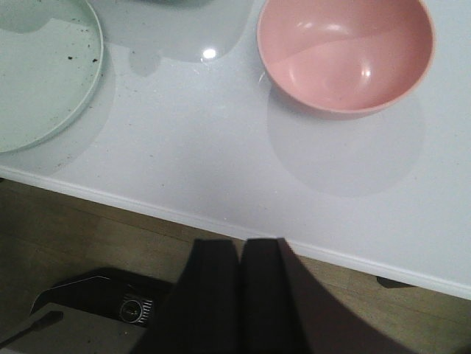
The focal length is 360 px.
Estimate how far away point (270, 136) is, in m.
0.327
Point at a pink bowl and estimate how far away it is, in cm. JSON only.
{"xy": [342, 55], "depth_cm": 33.4}
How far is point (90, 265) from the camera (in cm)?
112.7
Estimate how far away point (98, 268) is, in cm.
112.2
